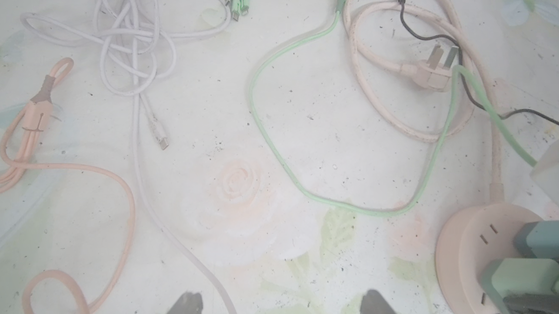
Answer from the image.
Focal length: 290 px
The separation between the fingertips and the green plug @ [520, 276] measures 187 millimeters.
